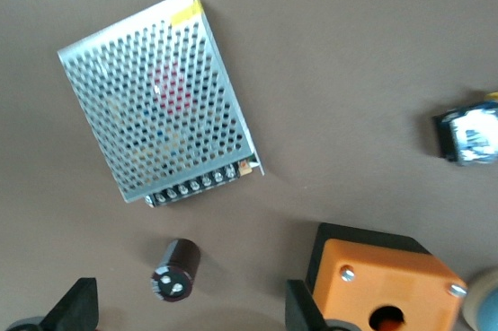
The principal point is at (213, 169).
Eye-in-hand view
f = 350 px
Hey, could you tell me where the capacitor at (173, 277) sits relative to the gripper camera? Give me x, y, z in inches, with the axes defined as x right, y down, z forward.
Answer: (-1.1, 2.9, 9.4)
